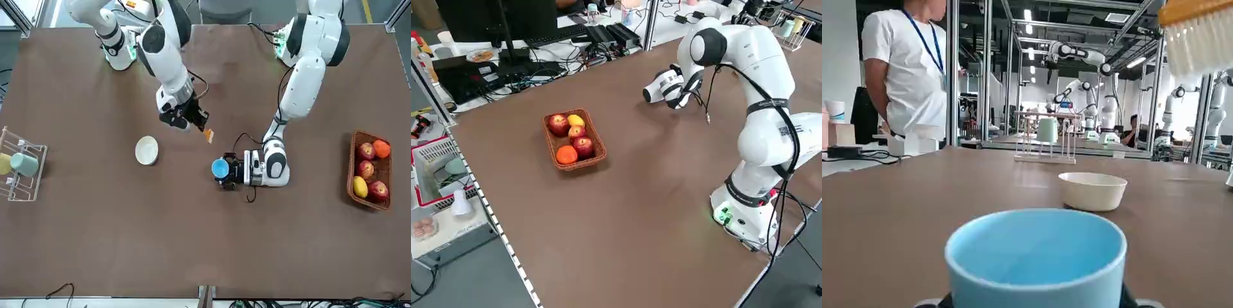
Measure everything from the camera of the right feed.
The sideways and vertical offset from the gripper's axis to the cup at (1037, 276) is 4 mm left and 3 mm up.
